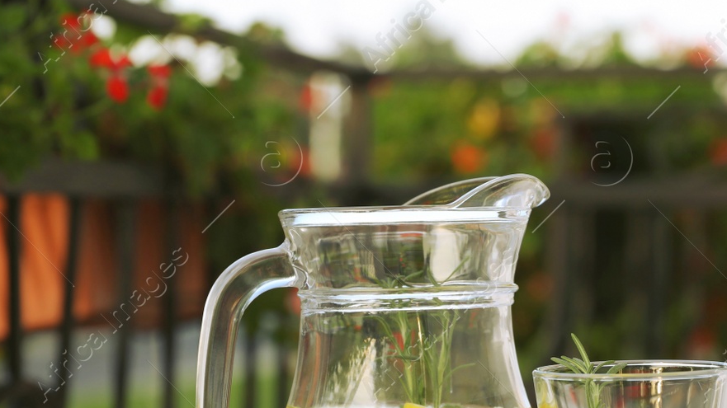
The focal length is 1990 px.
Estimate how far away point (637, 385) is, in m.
0.883
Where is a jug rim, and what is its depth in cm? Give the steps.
Position in the image: (400, 215)
Endpoints: (279, 218), (530, 215)
Span in pixels = sqrt((530 - 279)^2 + (218 - 215)^2) = 251 px
Physical span: about 11.5 cm
Distance from the camera = focal length * physical span / span in pixels = 1990 * 11.5 / 251 = 91.2 cm
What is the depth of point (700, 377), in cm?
88.9
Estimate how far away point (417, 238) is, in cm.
91.4
